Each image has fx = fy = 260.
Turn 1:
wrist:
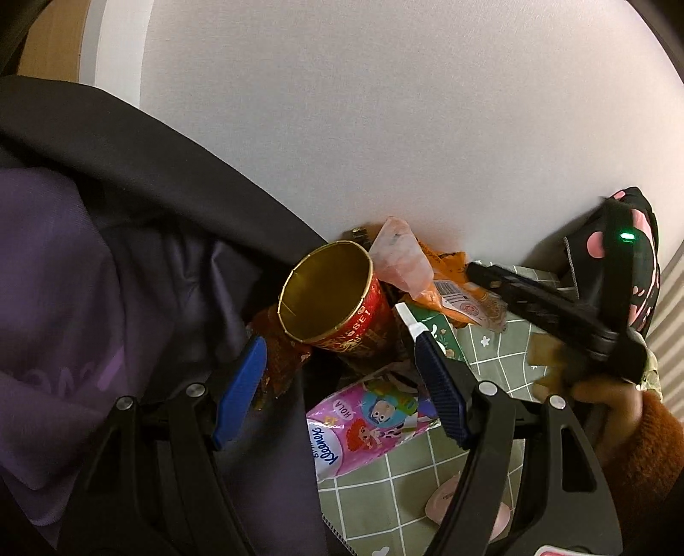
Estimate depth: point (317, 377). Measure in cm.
20.4
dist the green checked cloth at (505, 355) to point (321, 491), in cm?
27.9
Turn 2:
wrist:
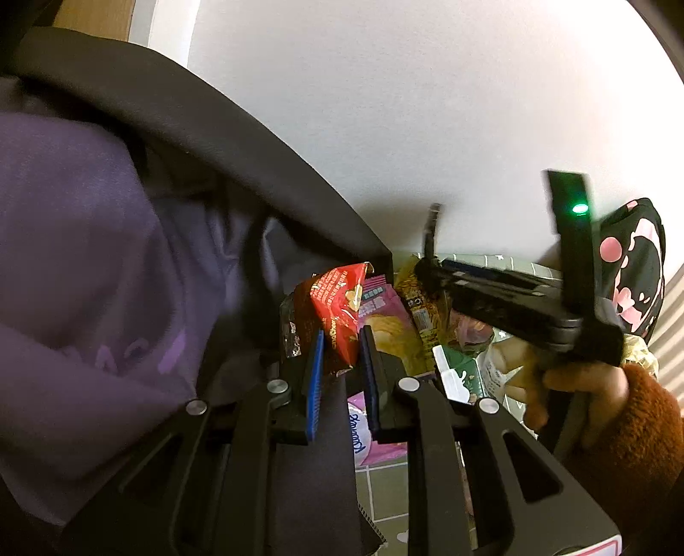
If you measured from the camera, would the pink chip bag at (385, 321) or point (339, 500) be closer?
point (339, 500)
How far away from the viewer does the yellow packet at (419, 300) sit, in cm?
22.5
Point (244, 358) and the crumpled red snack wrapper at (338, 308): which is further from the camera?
point (244, 358)
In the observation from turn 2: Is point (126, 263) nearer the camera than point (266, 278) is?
yes
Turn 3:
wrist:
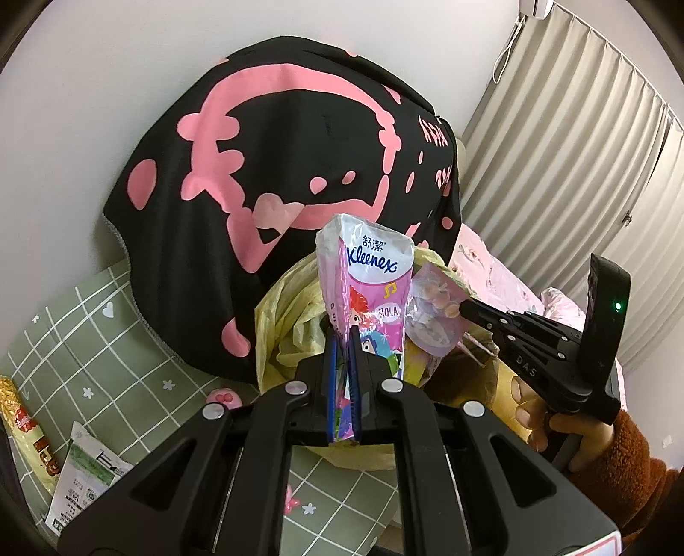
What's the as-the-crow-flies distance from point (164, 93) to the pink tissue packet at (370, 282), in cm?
24.9
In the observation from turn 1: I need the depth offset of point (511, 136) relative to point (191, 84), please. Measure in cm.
5.2
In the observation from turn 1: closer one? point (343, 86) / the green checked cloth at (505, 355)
point (343, 86)
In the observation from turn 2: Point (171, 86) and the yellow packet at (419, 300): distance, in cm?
23.8
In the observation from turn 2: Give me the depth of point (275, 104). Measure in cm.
16.6
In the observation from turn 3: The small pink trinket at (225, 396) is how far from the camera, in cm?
22.0
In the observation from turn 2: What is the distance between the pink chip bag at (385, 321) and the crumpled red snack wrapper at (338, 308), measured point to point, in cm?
10.1
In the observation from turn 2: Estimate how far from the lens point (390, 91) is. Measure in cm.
16.2
